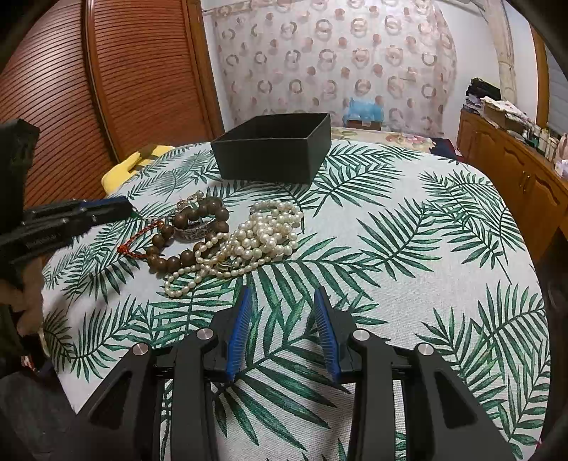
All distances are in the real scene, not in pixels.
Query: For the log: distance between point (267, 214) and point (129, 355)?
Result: Just about 17.8 cm.
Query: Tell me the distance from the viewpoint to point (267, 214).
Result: About 21.6 cm.
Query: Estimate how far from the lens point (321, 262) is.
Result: About 16.4 cm from the camera.
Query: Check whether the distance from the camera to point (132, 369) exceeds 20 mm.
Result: Yes.
